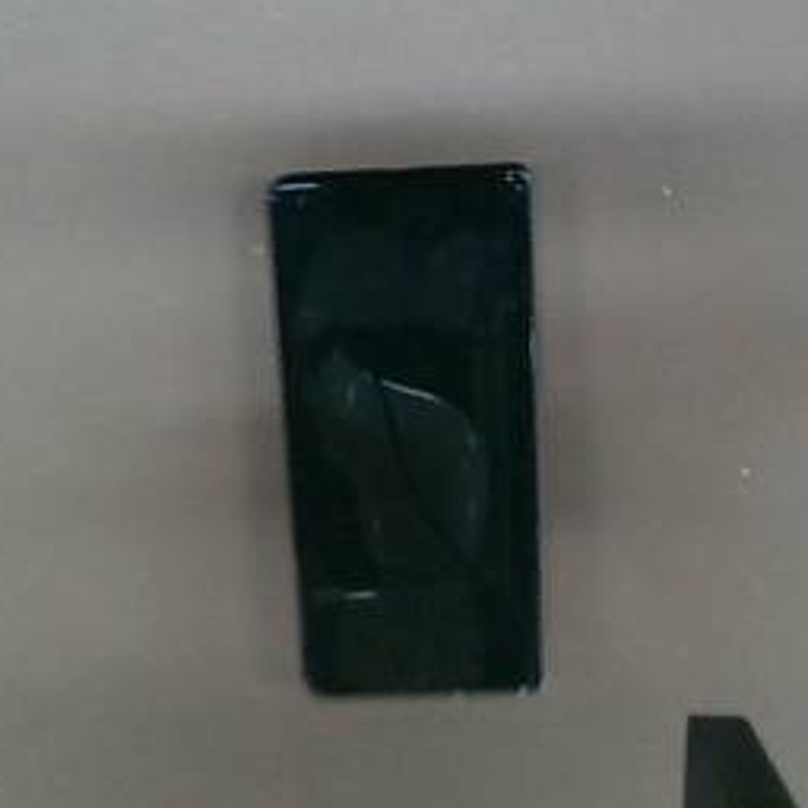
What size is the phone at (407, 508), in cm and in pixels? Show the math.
True size ≈ 15.7 cm
Edge pixels: (400, 174), (412, 693)
Size in pixels = sqrt((412 - 400)^2 + (693 - 174)^2) = 519 px
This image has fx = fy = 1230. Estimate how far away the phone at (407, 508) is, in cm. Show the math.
Depth = focal length * true size / size in pixels = 1230 * 15.7 / 519 = 37.2 cm
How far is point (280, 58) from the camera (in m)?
0.334
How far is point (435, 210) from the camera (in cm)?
33.5
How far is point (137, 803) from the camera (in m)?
0.389
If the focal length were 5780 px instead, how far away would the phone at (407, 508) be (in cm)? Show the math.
Depth = focal length * true size / size in pixels = 5780 * 15.7 / 519 = 174.8 cm
